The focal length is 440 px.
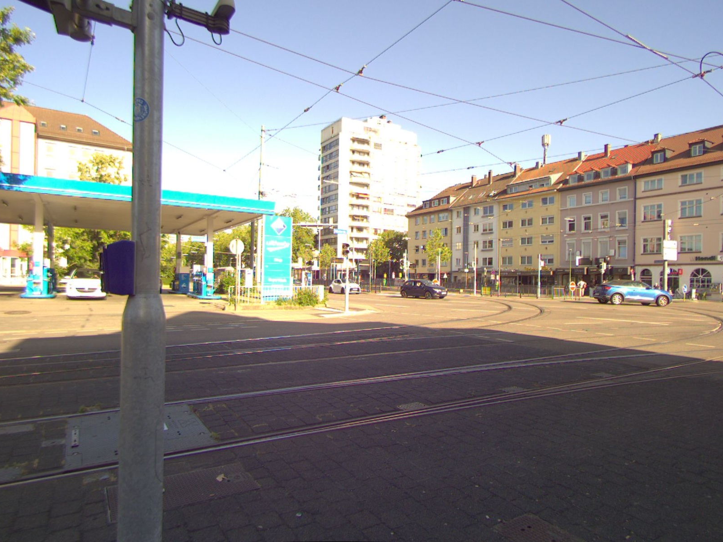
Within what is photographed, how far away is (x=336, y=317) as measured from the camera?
1513 centimetres

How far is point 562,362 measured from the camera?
740cm

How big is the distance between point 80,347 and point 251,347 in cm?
299

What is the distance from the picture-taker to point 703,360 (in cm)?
806

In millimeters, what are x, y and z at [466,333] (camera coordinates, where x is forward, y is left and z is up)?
(10743, -2481, -1435)

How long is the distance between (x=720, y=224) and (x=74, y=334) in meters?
60.0

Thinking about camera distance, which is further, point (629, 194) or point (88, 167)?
point (629, 194)

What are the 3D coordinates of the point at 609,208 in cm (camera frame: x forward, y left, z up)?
(5909, -3182, 770)

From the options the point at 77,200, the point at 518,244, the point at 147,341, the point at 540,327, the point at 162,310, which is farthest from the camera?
the point at 518,244

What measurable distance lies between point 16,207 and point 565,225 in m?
62.8

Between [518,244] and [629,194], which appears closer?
[629,194]

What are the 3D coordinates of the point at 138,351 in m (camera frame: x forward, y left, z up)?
(7.44, 3.84, -1.32)

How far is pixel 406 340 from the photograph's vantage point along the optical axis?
367 inches

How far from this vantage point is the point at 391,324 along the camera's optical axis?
12.3 metres

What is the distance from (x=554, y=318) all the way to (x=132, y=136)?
1571 centimetres

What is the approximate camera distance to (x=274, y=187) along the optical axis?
30.3m

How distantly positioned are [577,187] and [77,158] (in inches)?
2487

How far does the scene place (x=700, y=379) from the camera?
21.1ft

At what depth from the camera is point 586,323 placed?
14.0 metres

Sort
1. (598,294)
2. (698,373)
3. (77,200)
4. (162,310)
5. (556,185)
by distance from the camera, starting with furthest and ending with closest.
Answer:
1. (556,185)
2. (598,294)
3. (77,200)
4. (162,310)
5. (698,373)

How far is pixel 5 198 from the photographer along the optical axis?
839 inches

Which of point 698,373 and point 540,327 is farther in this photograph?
point 540,327

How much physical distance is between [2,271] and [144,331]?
152 feet
